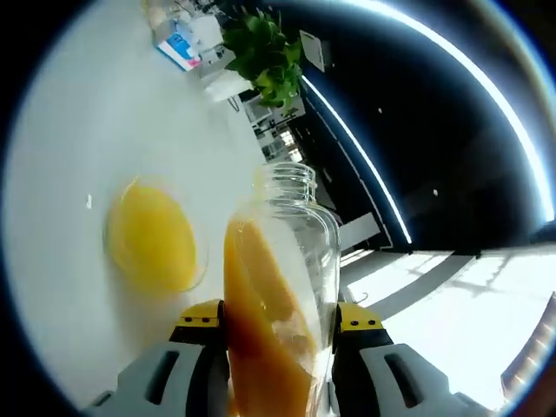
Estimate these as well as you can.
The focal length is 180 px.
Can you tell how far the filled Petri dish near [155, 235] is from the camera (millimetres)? Approximately 125 millimetres
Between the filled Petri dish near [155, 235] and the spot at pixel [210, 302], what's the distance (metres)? Approximately 0.081 metres
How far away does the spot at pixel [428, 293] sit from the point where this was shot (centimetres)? Approximately 147.9 centimetres
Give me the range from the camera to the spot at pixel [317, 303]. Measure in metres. Approximately 0.083 metres
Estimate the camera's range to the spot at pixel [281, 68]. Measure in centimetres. Approximately 36.2 centimetres
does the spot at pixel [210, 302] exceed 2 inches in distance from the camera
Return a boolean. True
